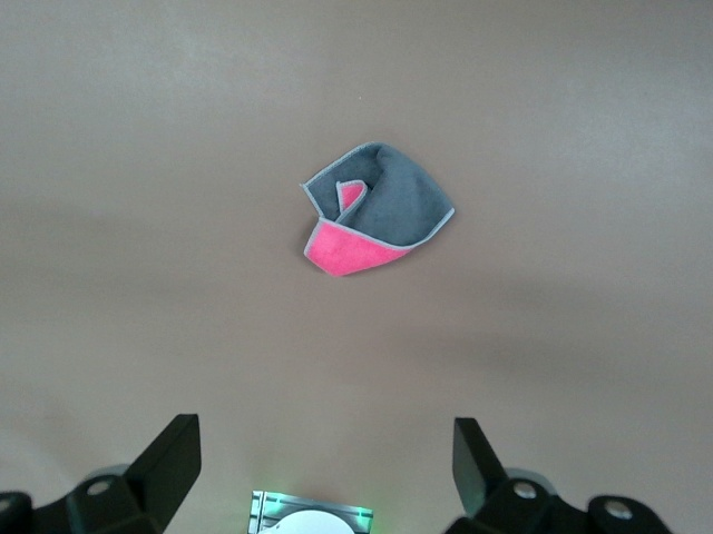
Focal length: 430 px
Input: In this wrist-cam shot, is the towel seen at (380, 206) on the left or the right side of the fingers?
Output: right
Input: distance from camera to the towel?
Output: 0.540 m
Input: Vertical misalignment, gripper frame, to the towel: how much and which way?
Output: up by 0.093 m
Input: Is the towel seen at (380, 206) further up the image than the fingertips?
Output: yes
